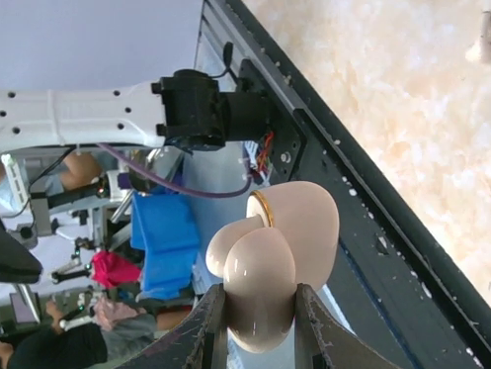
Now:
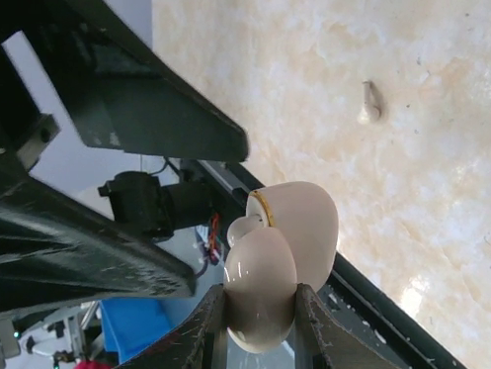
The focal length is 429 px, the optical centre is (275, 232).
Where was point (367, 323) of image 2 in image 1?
[414, 274]
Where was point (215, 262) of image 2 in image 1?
[259, 182]
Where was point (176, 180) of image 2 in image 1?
[233, 89]
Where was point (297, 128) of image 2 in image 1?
[386, 53]
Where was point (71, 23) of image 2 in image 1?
moved
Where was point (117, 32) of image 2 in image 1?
moved
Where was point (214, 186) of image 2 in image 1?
[275, 102]
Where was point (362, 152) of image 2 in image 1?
[458, 93]
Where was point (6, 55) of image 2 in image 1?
out of view
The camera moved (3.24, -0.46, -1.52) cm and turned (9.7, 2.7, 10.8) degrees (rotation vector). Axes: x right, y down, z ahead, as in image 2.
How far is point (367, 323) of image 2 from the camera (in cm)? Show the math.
Match in image 1: (414, 274)
Lens distortion: small
Corrected for the turn = (414, 274) rotated by (-9.7, -2.7, -10.8) degrees = (408, 322)
Disparity in x = 408 − 367 = 41 px
Pixels from centre = 408 − 275 = 133 px
Depth = (focal length × move right − pixels from centre × move ahead) / disparity = (429 × 3.24 − 133 × (-1.52)) / 41 = (1389.96 − (-202.16)) / 41 = 1592.12 / 41 = 38.8 cm
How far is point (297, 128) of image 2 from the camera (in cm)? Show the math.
Match in image 1: (386, 53)
Lens distortion: small
Corrected for the turn = (386, 53) rotated by (-9.7, -2.7, -10.8) degrees = (333, 120)
Disparity in x = 333 − 297 = 36 px
Pixels from centre = 333 − 275 = 58 px
Depth = (focal length × move right − pixels from centre × move ahead) / disparity = (429 × 3.24 − 58 × (-1.52)) / 36 = (1389.96 − (-88.16)) / 36 = 1478.12 / 36 = 41.1 cm
